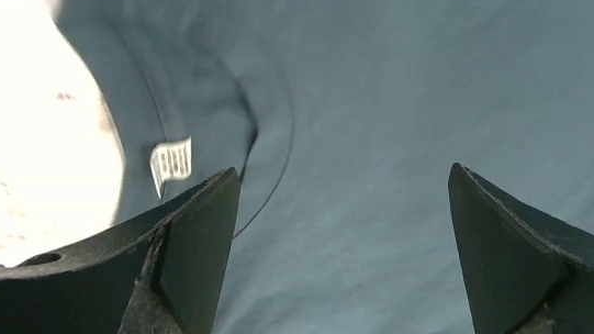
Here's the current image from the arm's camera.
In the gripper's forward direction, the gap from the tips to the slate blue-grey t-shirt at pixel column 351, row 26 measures fourteen centimetres.
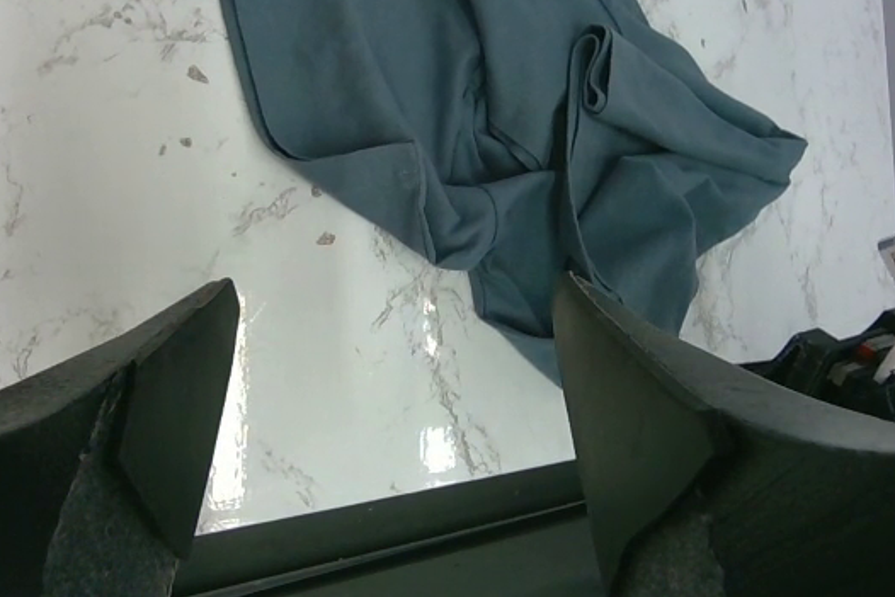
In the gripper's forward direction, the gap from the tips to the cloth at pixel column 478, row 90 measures twenty-three centimetres.
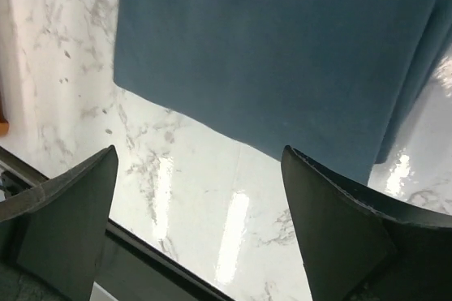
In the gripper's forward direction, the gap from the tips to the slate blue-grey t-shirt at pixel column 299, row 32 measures ten centimetres.
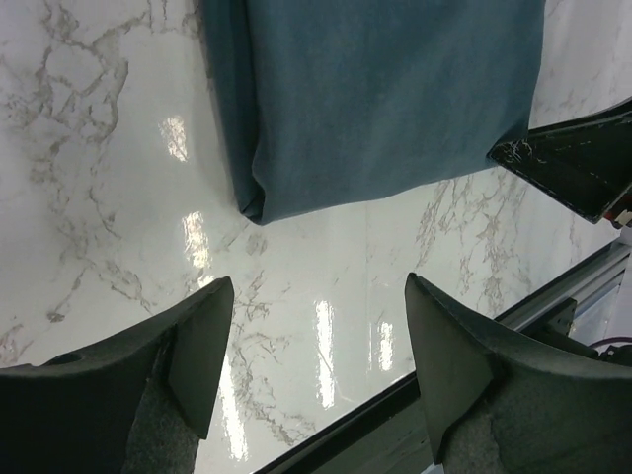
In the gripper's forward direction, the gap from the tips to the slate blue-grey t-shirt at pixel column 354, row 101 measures nine centimetres.
